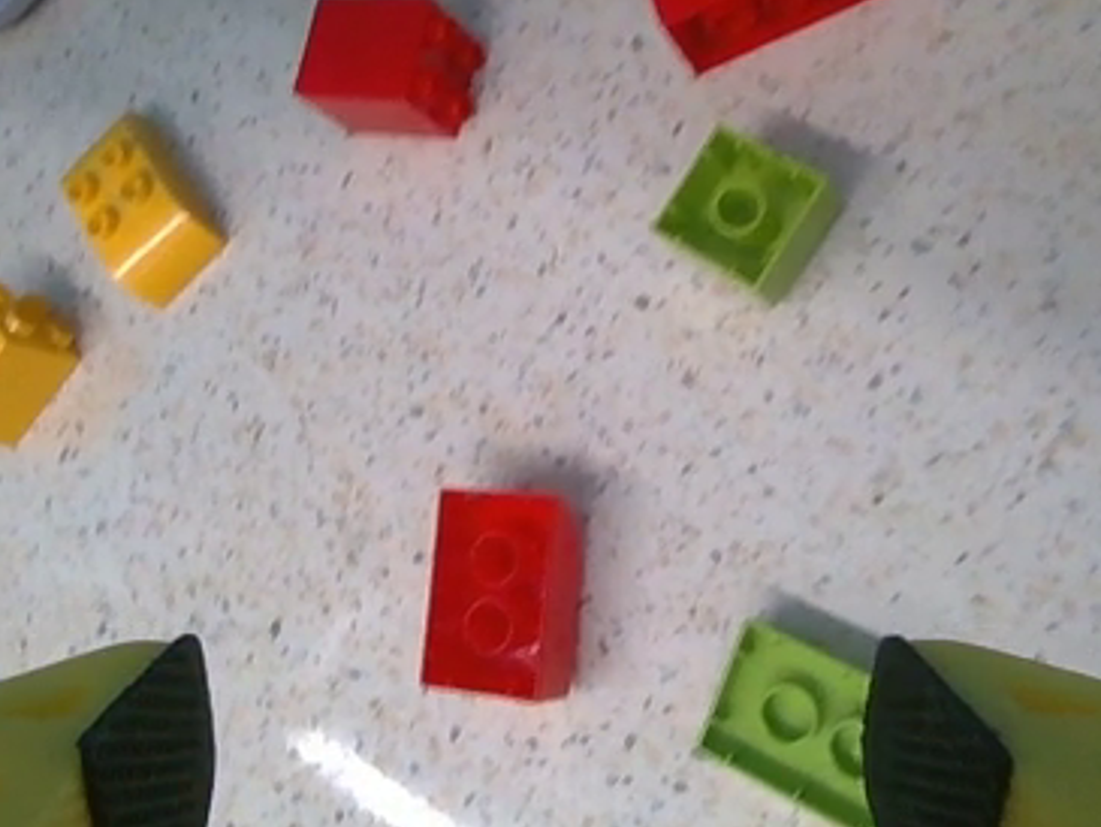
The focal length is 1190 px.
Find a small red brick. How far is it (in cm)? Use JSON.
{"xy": [502, 587], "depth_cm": 28.3}
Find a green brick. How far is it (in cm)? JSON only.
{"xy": [803, 716], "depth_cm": 25.8}
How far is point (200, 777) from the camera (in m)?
0.09
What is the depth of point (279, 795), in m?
0.32
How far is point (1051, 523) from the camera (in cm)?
25.7
